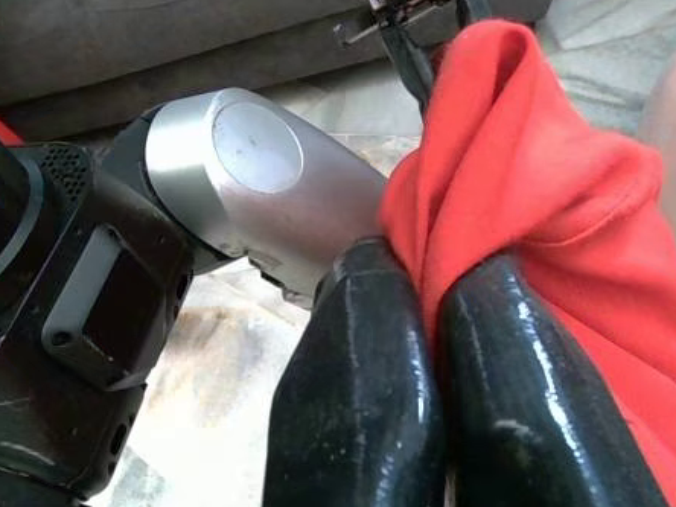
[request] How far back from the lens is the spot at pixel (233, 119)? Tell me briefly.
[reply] I'd say 281 mm.
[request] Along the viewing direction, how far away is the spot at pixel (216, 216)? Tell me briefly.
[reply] I'd estimate 271 mm.
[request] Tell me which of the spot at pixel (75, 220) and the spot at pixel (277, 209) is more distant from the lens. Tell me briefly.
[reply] The more distant is the spot at pixel (277, 209).
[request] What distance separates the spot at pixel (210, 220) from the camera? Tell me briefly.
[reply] About 273 mm from the camera.
